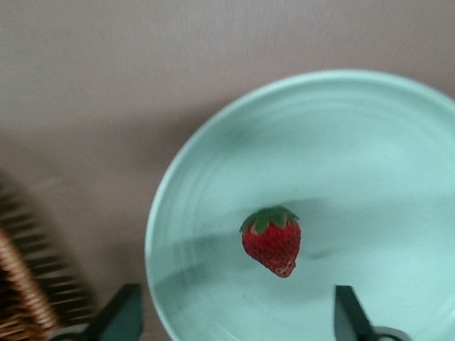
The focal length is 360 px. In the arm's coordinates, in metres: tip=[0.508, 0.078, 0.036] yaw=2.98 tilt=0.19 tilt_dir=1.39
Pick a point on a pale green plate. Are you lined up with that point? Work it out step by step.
Pale green plate: pixel (402, 190)
Going straight down, the gripper lands at: (243, 247)
Error right in the picture ≈ 0.089 m
Error up in the picture ≈ 0.032 m
Picture right, in the arm's axes = (cos(yaw), sin(yaw)) = (cos(2.98), sin(2.98)) = (-0.987, 0.161)
Picture up, in the arm's axes = (-sin(yaw), cos(yaw)) = (-0.161, -0.987)
Move = error right * picture right + error up * picture up = 0.089 * (-0.987, 0.161) + 0.032 * (-0.161, -0.987) = (-0.093, -0.017) m
Goal = tip + move = (0.508, 0.078) + (-0.093, -0.017) = (0.415, 0.061) m
Distance to move = sqrt((-0.093)^2 + (-0.017)^2) = 0.095 m
Lined up (within 0.02 m)? 0.095 >= 0.02, so no
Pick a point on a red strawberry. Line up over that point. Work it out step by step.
Red strawberry: pixel (269, 232)
Going straight down, the gripper lands at: (243, 247)
Error right in the picture ≈ 0.015 m
Error up in the picture ≈ 0.019 m
Picture right, in the arm's axes = (cos(yaw), sin(yaw)) = (cos(2.98), sin(2.98)) = (-0.987, 0.161)
Picture up, in the arm's axes = (-sin(yaw), cos(yaw)) = (-0.161, -0.987)
Move = error right * picture right + error up * picture up = 0.015 * (-0.987, 0.161) + 0.019 * (-0.161, -0.987) = (-0.018, -0.016) m
Goal = tip + move = (0.508, 0.078) + (-0.018, -0.016) = (0.490, 0.062) m
Distance to move = sqrt((-0.018)^2 + (-0.016)^2) = 0.024 m
Already lined up (within 0.02 m)? 0.024 >= 0.02, so no
